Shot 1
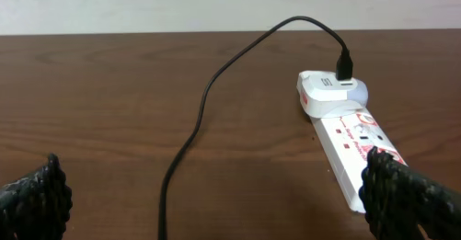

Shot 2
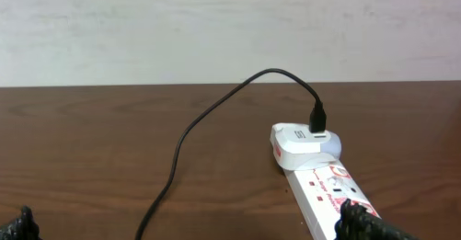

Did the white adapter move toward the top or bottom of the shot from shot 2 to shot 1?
top

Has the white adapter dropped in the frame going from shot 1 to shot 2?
yes

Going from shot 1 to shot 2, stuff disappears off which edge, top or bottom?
bottom

